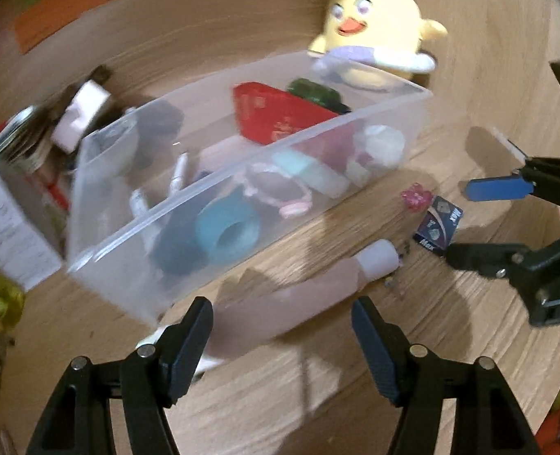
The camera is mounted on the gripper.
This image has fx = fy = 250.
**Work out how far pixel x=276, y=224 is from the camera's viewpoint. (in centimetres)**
Approximately 15.9cm.

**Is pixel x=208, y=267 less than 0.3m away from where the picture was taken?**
yes

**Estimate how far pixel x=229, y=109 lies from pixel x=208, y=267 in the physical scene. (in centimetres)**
I'd say 17.6cm.

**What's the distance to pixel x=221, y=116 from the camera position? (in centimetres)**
24.1cm from the camera.

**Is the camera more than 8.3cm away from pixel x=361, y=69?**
yes

